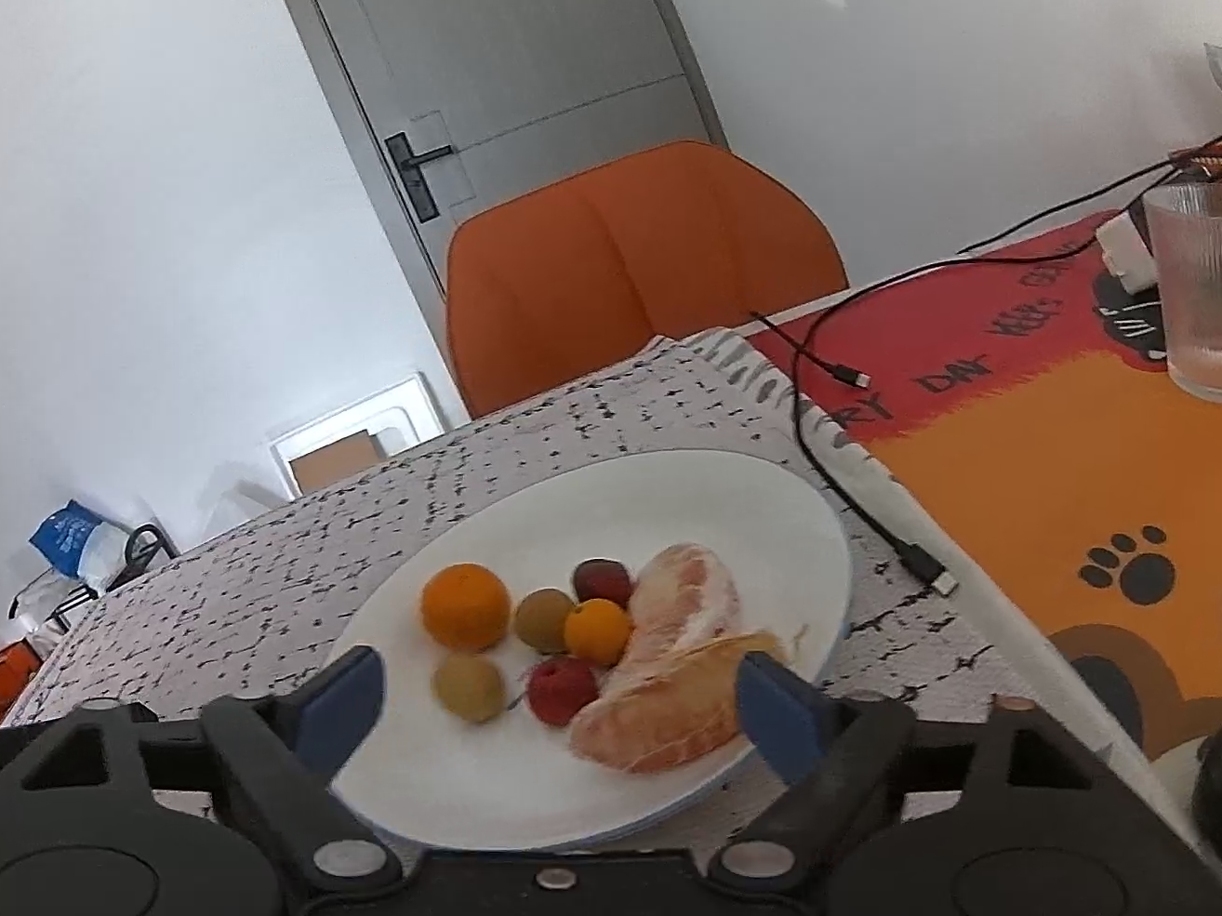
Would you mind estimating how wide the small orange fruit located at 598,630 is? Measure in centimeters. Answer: Approximately 2.4 centimeters.
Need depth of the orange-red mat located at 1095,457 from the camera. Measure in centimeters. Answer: Around 24.6 centimeters.
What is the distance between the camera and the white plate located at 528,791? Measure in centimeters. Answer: Looks like 21.5 centimeters.
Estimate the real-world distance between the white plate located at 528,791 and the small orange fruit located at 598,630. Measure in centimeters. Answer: Around 6.3 centimeters, point to point.
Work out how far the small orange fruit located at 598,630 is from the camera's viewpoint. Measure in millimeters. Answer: 247 millimeters from the camera.
